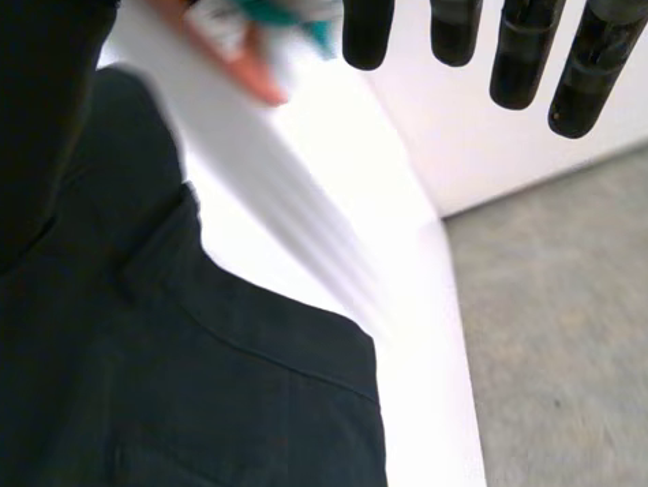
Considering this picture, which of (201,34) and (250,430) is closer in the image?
(250,430)

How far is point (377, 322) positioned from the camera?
1.552ft

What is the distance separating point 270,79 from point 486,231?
0.54 m

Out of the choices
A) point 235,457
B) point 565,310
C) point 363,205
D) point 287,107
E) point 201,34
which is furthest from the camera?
point 565,310

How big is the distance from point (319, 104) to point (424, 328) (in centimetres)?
26.6

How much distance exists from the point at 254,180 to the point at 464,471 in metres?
0.39

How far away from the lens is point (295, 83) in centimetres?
48.9

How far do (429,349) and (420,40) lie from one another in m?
0.39

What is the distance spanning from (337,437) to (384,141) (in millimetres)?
473

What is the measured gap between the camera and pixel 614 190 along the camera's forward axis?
0.77 metres

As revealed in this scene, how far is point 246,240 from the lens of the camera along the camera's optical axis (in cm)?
33.4

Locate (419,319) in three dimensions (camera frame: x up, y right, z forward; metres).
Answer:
(-0.085, 0.106, 0.589)

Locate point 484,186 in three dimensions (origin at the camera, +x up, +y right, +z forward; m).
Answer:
(0.090, 0.255, 0.843)

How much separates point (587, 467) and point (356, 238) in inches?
14.24

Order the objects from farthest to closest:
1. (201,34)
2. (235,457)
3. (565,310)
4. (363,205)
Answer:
(565,310), (363,205), (201,34), (235,457)

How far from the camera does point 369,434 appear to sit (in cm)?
36.2

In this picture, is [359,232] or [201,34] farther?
[359,232]

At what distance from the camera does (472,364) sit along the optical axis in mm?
714

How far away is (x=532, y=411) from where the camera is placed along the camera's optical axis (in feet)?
2.08

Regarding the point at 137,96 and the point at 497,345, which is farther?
the point at 497,345

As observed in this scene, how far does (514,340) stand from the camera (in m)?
0.70

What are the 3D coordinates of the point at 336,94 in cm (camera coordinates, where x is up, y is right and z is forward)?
(16.1, 1.4, 58.8)

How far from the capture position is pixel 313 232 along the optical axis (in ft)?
1.38
